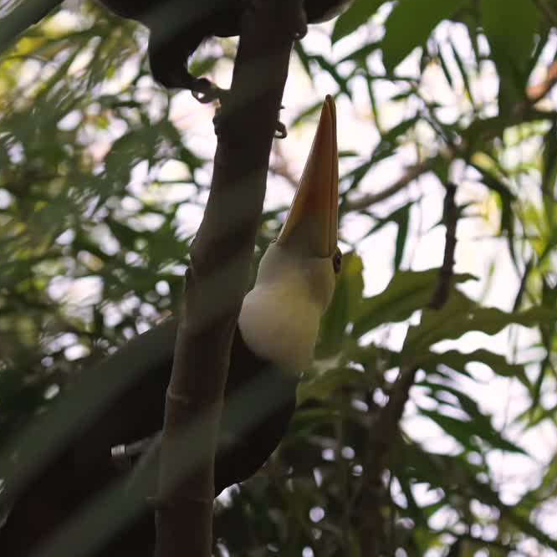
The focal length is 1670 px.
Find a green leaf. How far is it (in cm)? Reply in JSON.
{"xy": [466, 321], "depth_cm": 162.2}
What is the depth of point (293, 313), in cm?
169.1
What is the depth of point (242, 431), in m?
1.603
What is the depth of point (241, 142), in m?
1.137
